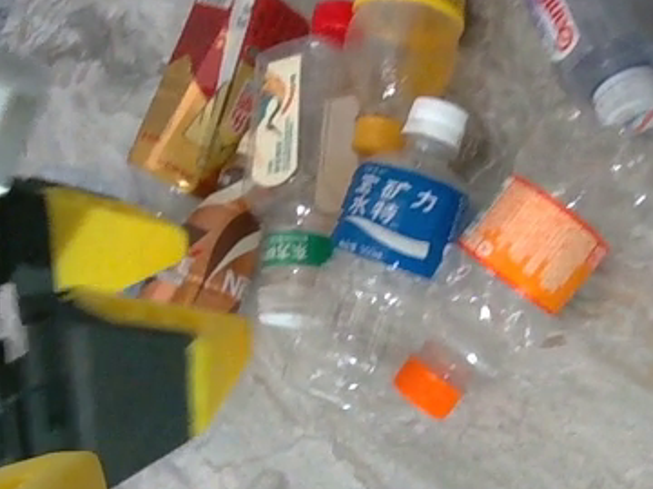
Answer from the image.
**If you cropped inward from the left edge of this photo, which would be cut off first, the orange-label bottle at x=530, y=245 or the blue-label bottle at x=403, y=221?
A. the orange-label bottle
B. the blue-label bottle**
B

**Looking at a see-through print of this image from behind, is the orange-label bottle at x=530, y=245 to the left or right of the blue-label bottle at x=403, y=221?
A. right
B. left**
B

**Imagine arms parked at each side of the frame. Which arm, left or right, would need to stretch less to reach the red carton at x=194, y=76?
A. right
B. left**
B

